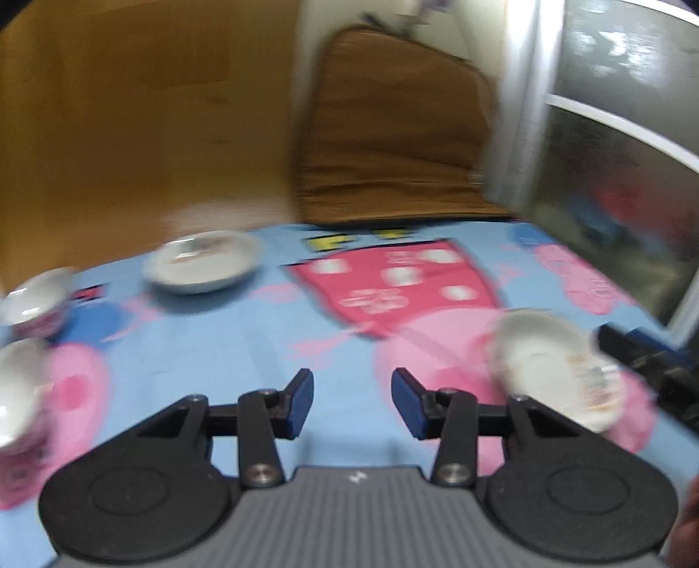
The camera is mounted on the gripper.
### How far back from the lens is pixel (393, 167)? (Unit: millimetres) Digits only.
491

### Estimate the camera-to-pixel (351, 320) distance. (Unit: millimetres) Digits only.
260

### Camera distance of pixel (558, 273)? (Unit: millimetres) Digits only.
367

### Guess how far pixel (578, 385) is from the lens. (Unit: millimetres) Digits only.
198

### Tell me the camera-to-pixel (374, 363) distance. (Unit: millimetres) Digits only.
226

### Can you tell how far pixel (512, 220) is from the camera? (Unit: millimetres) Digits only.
492

